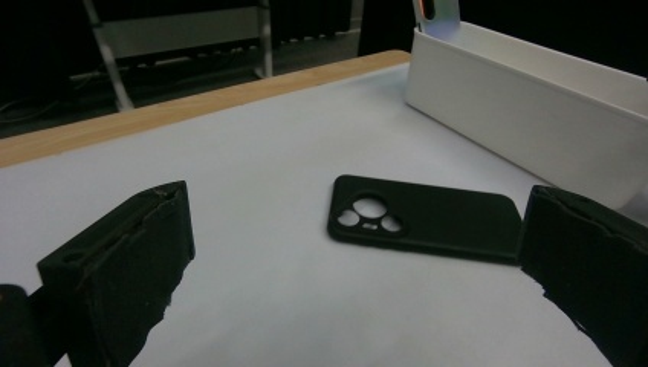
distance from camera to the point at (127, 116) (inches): 16.5
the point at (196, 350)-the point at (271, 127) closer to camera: point at (196, 350)
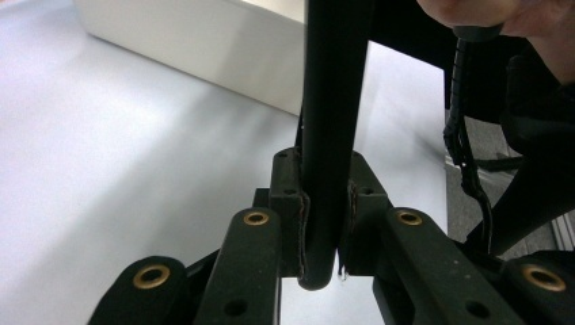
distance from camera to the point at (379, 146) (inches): 11.6
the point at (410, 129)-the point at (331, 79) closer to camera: point at (331, 79)
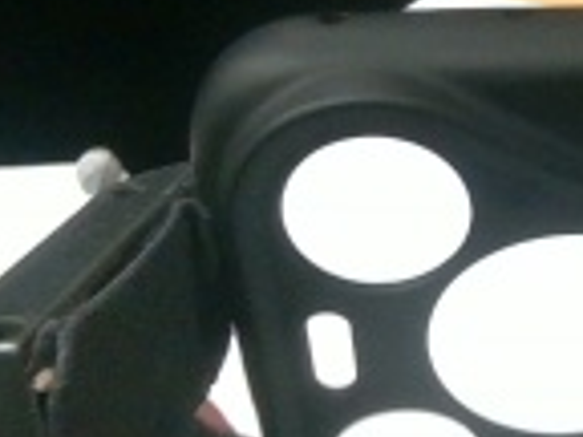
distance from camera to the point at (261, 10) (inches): 50.2
